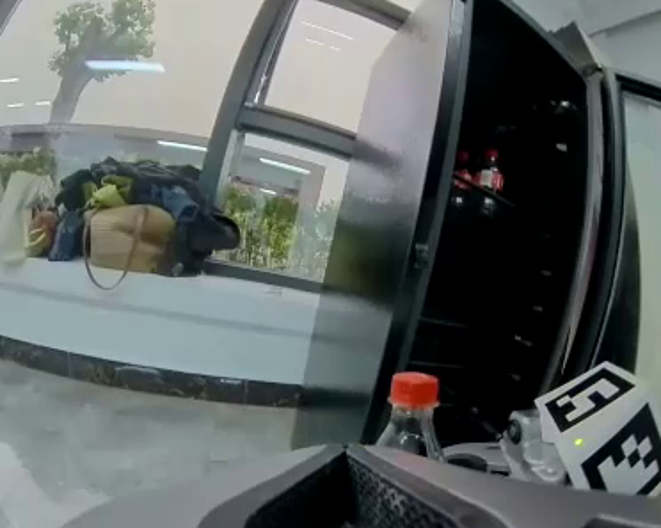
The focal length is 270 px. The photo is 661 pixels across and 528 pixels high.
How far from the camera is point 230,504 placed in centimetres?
5.2

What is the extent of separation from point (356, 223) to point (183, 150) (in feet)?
3.030

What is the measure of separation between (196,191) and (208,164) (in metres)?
0.208

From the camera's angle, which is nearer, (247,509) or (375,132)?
(247,509)

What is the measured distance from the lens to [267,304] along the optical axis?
2.663 feet

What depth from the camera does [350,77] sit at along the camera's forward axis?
1226 millimetres

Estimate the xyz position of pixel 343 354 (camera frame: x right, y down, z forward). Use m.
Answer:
(0.020, 0.139, 0.396)

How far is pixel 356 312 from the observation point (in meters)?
0.388

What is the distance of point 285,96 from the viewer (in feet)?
3.806

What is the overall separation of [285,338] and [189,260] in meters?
0.429

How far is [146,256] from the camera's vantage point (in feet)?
2.524

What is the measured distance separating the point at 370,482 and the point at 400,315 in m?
0.224

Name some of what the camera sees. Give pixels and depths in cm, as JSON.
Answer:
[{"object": "tall dark fridge", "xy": [517, 226], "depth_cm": 48.3}]

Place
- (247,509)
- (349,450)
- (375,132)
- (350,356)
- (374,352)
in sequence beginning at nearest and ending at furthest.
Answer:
(247,509)
(349,450)
(374,352)
(350,356)
(375,132)

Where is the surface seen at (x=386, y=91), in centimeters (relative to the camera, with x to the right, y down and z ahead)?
(10.3, -33.9, 49.0)

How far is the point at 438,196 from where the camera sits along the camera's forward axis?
0.955ft

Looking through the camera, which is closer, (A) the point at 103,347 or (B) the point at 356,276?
(B) the point at 356,276

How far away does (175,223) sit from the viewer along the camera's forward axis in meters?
0.775
